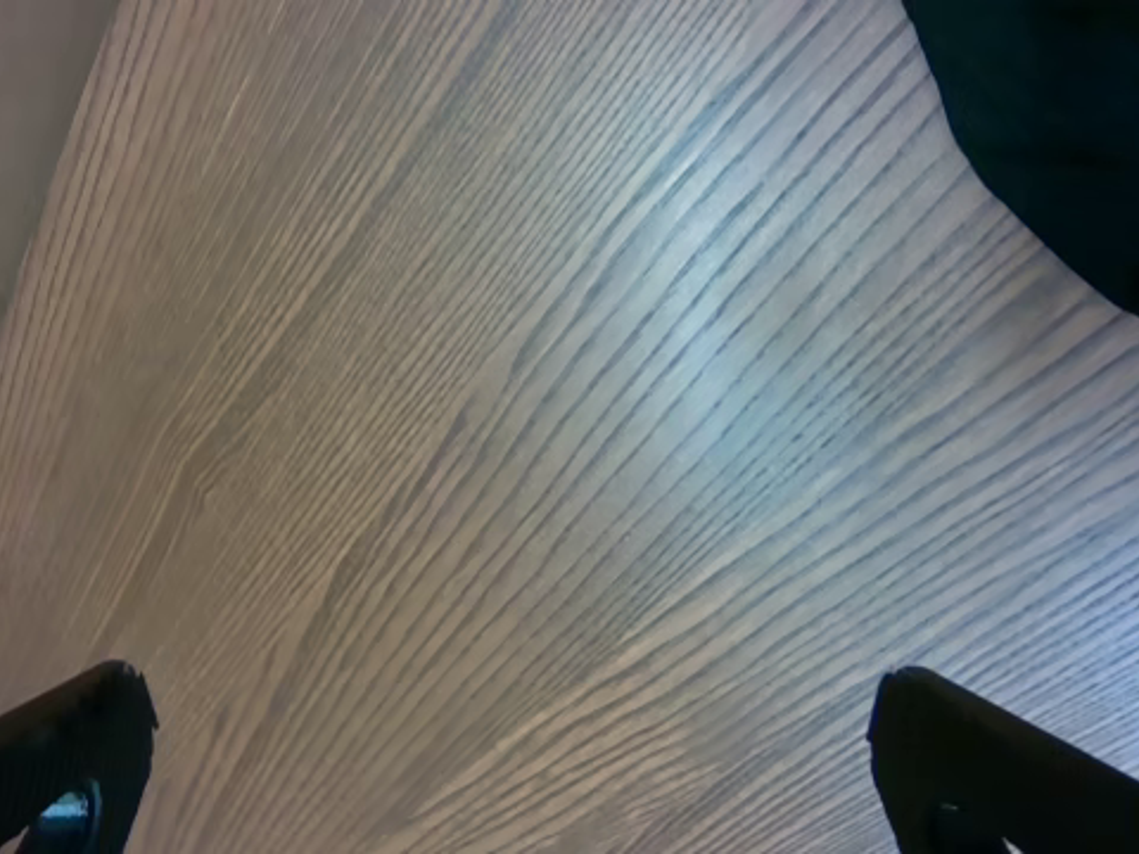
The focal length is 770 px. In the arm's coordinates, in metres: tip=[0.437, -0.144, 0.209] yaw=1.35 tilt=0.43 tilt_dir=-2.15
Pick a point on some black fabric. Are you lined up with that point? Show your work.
Black fabric: at (1111, 93)
Where the gripper would land: (741, 371)
Offset right in the image ≈ 0.096 m
Offset up in the image ≈ 0.090 m
Image right, in the arm's axes = (cos(yaw), sin(yaw)) = (cos(1.35), sin(1.35)) = (0.219, 0.976)
Image up, in the arm's axes = (-sin(yaw), cos(yaw)) = (-0.976, 0.219)
Move = offset right × image right + offset up × image up = 0.096 × (0.219, 0.976) + 0.090 × (-0.976, 0.219) = (-0.067, 0.113) m
Target = tip + move = (0.437, -0.144) + (-0.067, 0.113) = (0.370, -0.031) m
Distance to move = √((-0.067)² + 0.113²) = 0.131 m
Lined up (within 0.02 m)? 0.131 ≥ 0.02, so no
